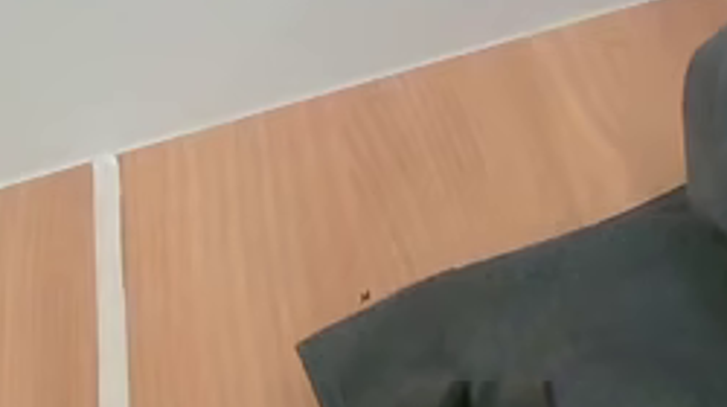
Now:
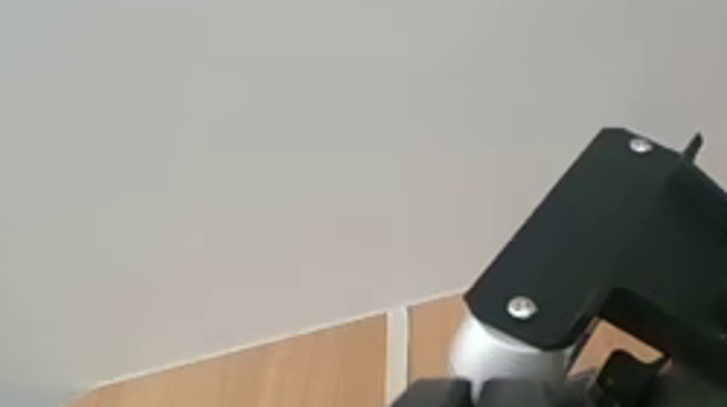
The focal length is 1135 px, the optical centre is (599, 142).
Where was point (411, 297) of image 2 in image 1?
[119, 145]
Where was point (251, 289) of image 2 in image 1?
out of view
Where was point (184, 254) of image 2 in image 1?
out of view
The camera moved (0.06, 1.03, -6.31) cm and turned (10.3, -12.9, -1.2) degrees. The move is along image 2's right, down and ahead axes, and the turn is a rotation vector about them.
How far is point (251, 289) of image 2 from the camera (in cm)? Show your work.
Match in image 1: out of view, so can't triangulate
Depth by eye ≈ 59.2 cm
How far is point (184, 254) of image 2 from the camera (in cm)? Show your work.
Match in image 1: out of view, so can't triangulate
Depth by eye ≈ 57.0 cm
